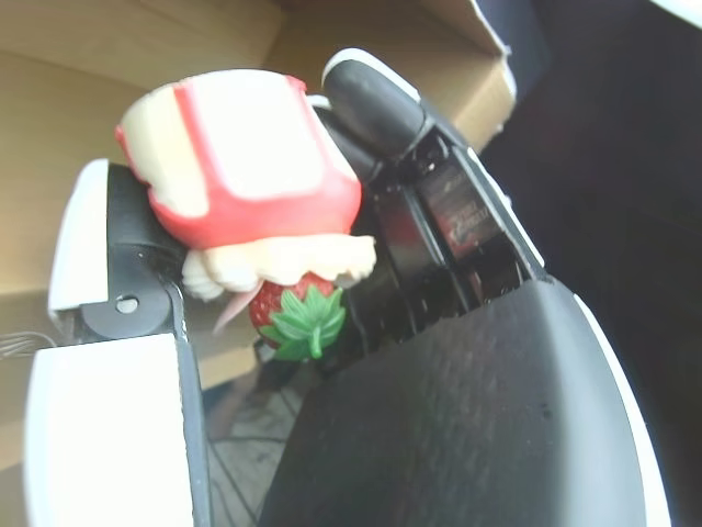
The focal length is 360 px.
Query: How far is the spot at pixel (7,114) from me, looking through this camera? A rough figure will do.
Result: About 19 centimetres.
